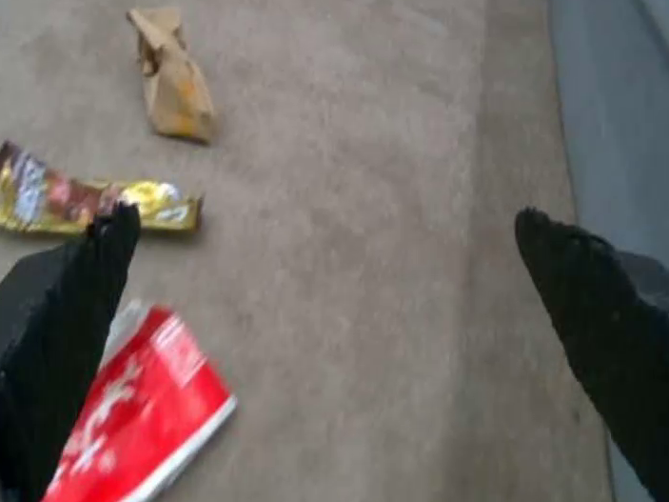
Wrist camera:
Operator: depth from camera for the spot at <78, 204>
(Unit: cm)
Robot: Estimated at 42.3 centimeters.
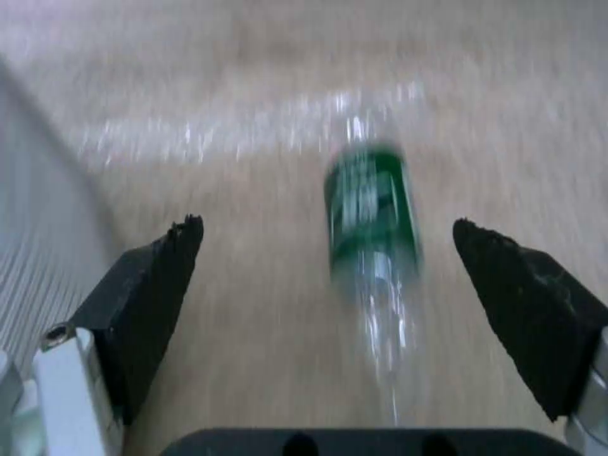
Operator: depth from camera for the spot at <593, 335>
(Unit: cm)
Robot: Estimated at 7.0 centimeters.
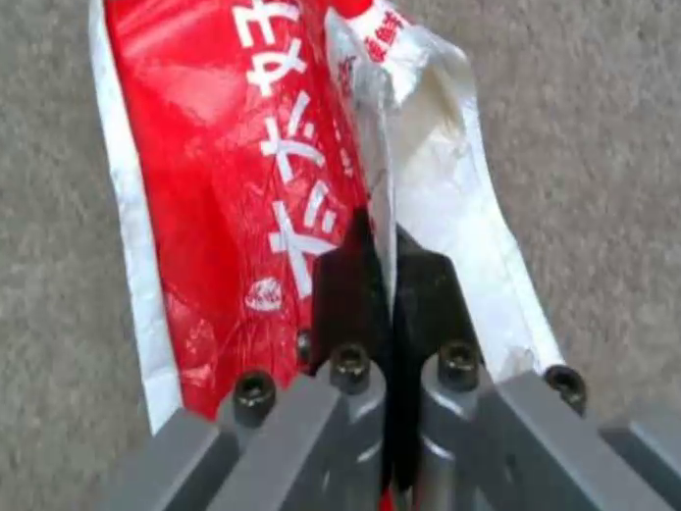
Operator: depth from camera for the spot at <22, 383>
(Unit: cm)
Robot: Estimated at 11.9 centimeters.
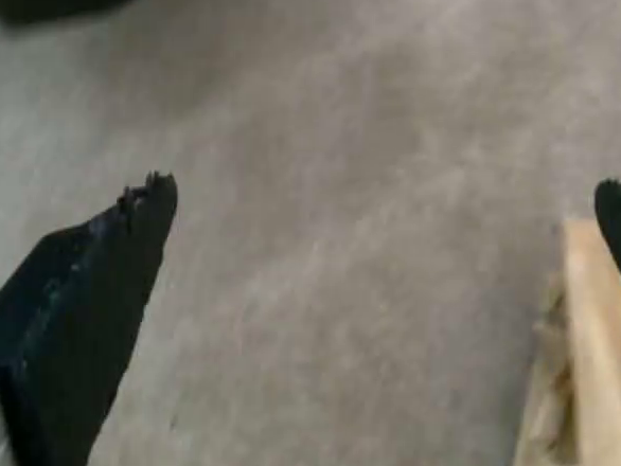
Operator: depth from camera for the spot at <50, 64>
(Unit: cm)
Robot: Estimated at 38.0 centimeters.
